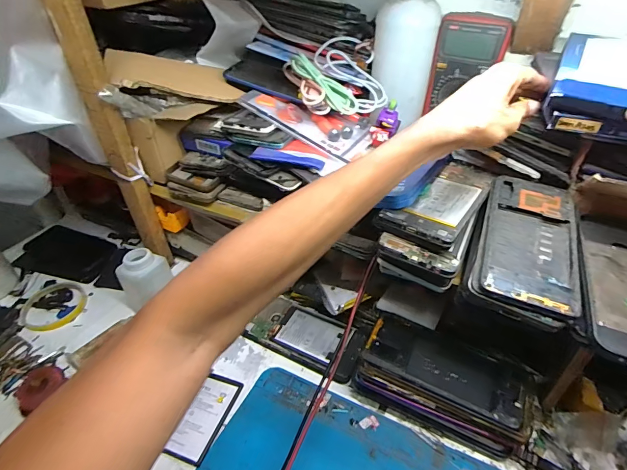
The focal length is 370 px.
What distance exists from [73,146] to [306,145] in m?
0.30

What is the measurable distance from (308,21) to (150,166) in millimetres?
305

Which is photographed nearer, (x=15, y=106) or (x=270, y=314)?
(x=15, y=106)

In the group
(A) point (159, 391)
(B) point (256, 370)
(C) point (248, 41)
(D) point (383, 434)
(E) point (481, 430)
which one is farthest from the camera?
(C) point (248, 41)

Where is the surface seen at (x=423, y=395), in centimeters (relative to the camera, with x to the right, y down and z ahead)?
(10.9, 16.0, 36.7)

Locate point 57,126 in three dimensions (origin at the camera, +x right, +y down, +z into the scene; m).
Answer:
(-0.278, -0.118, 0.402)

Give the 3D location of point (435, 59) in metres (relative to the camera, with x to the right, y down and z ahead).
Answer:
(0.167, -0.240, 0.504)

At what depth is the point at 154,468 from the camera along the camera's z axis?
1.242 ft

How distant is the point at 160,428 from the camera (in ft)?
0.70

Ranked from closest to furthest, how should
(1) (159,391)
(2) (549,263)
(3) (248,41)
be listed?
(1) (159,391) → (2) (549,263) → (3) (248,41)

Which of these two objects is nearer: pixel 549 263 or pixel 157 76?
pixel 549 263

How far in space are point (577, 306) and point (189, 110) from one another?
0.47 meters

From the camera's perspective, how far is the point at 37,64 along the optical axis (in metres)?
0.39

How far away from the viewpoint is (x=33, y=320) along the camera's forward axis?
1.794 ft

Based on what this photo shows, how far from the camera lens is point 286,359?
475 mm

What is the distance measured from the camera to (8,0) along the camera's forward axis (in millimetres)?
346

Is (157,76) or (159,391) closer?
(159,391)

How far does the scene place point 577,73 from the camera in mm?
338

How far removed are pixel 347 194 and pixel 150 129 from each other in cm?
33.7

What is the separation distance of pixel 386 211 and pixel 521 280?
125 mm

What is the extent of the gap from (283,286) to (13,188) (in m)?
0.43

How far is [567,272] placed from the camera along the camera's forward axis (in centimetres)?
31.0

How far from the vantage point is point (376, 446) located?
385 millimetres
